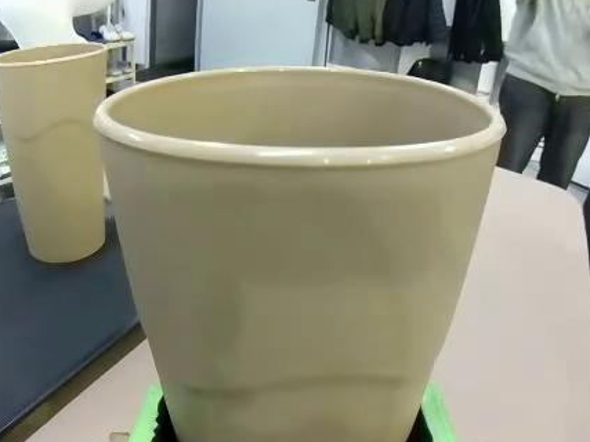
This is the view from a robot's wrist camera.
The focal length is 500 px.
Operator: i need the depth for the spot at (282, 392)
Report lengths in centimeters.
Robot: Approximately 8.6 centimeters
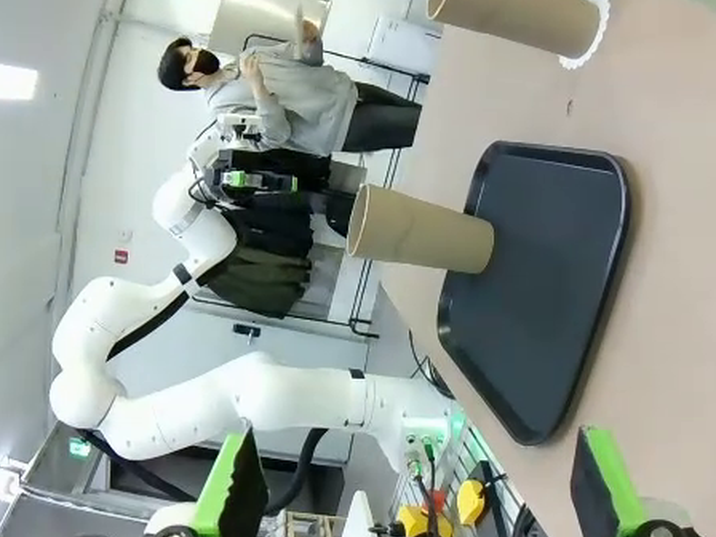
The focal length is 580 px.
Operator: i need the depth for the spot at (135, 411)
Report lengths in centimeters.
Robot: Approximately 92.8 centimeters
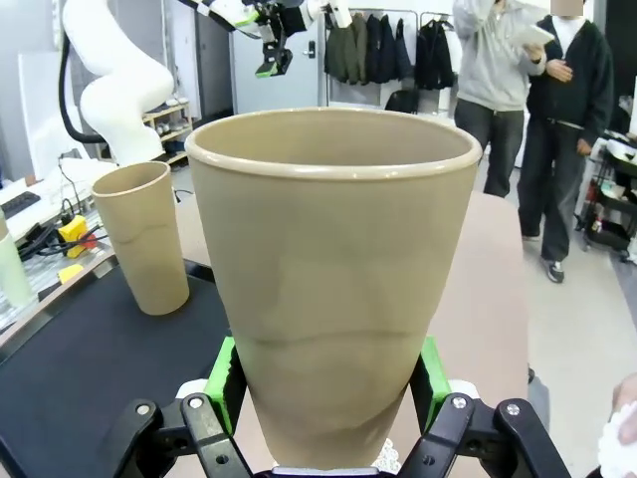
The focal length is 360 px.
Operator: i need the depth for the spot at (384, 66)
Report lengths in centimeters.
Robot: Approximately 328.2 centimeters
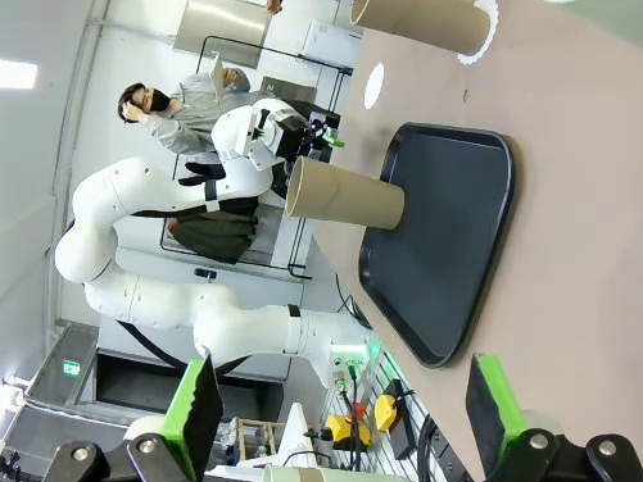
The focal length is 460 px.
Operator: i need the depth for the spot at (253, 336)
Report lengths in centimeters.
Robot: Approximately 93.7 centimeters
